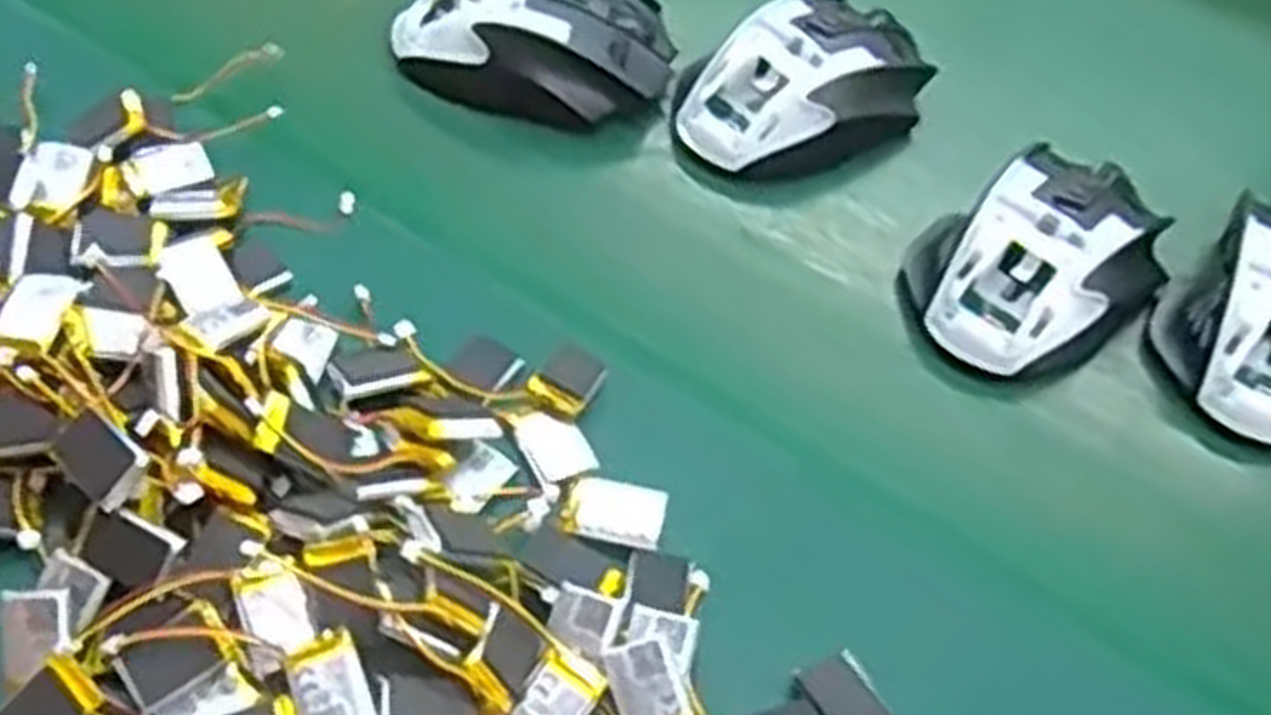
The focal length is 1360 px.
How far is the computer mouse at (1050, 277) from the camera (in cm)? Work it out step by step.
Edge pixels: (944, 356), (1130, 179)
Physical size ≈ 9.6 cm
Size in pixels = √((1130 - 944)² + (356 - 179)²) = 257 px
Depth = focal length · physical size / size in pixels = 1360 · 9.6 / 257 = 50.8 cm
